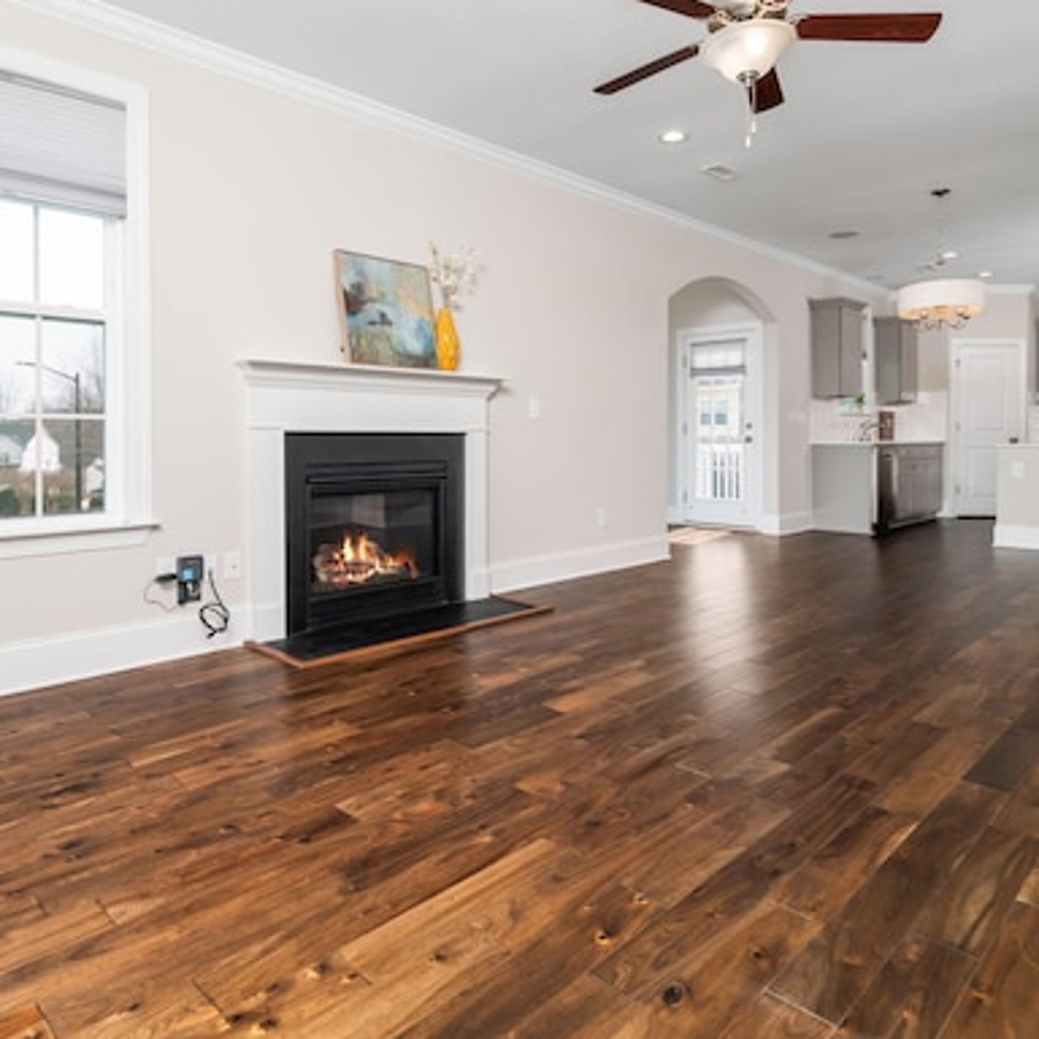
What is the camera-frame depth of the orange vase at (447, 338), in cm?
448.8
